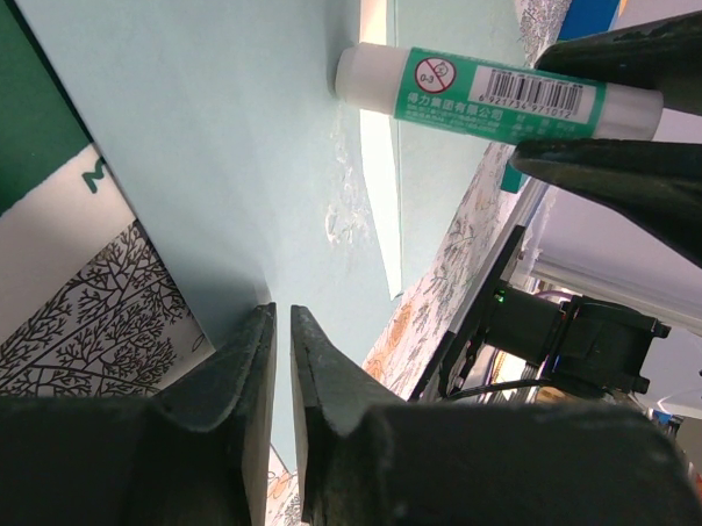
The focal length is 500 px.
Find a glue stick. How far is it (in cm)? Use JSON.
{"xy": [493, 101], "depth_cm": 12.2}
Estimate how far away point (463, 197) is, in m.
0.312
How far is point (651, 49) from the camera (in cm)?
10.8
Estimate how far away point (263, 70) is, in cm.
11.3
